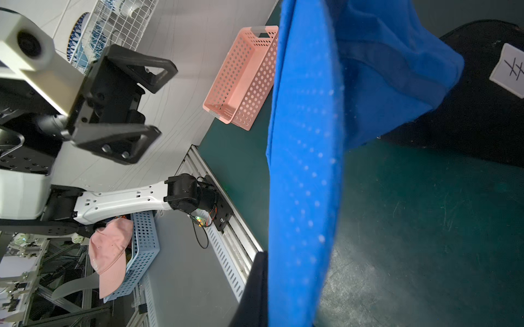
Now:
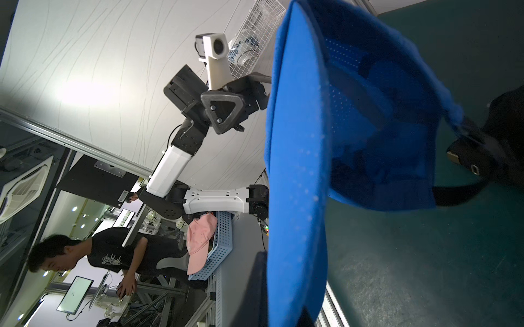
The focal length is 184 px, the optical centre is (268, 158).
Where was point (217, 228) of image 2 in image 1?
[135, 232]
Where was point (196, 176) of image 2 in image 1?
[85, 176]
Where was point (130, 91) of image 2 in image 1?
out of view
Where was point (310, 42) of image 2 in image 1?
moved
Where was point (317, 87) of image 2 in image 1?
moved
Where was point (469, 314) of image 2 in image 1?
[377, 253]
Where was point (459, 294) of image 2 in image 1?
[370, 240]
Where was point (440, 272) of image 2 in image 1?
[357, 225]
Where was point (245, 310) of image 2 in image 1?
on the gripper
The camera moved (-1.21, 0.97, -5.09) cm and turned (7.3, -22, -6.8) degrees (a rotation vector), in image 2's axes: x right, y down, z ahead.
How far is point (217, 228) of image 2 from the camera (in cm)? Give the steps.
Same point in image 1: (135, 232)
Lens distortion: small
Without the rotation = (135, 232) rotated by (-7.3, 22, 6.8) degrees = (211, 234)
Parallax in x = 211 - 217 = -6 px, too small to triangulate
Estimated depth ≈ 88.0 cm
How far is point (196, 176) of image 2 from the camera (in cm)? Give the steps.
Same point in image 1: (85, 176)
Lens distortion: small
Without the rotation = (85, 176) rotated by (-7.3, 22, 6.8) degrees = (187, 180)
Parallax in x = 187 - 196 = -9 px, too small to triangulate
Estimated depth ≈ 86.9 cm
